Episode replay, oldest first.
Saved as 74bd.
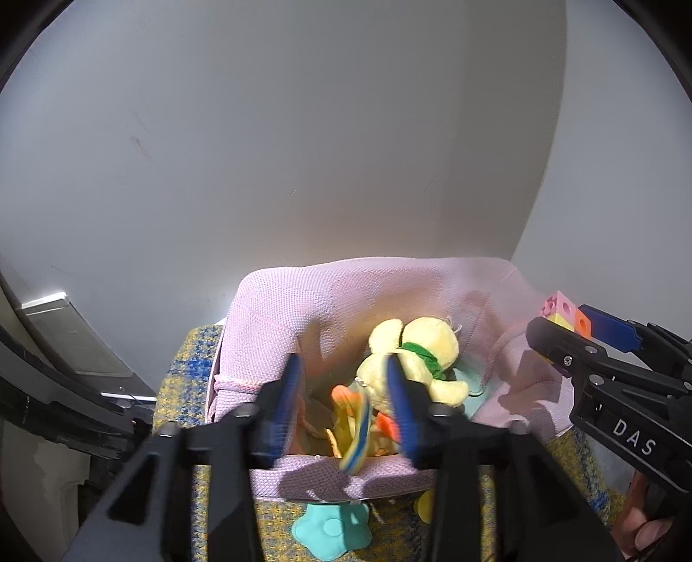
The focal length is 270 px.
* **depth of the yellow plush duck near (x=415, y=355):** 9.0 inches.
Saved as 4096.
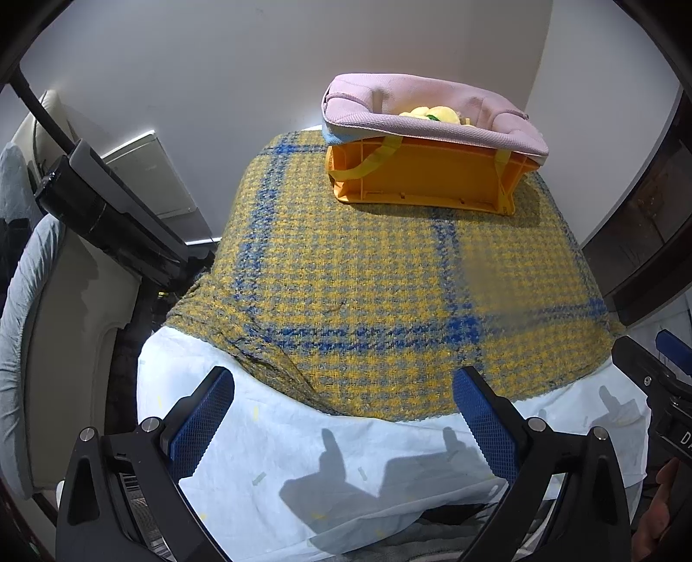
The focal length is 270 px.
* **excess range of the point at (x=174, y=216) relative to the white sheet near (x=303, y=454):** 28.1 inches.
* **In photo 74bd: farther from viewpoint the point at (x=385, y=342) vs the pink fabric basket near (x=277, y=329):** The point at (x=385, y=342).
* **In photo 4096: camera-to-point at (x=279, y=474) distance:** 8.2 inches.
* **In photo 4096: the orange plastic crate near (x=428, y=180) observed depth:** 12.4 inches.
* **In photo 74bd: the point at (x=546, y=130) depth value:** 10.0 inches.
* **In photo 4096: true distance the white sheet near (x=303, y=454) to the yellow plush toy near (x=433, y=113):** 18.1 inches.
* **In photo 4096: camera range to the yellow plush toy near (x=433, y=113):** 12.3 inches.
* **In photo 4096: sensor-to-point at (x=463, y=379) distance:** 4.0 inches.
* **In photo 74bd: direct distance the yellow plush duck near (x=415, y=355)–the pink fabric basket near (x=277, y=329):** 4.8 inches.
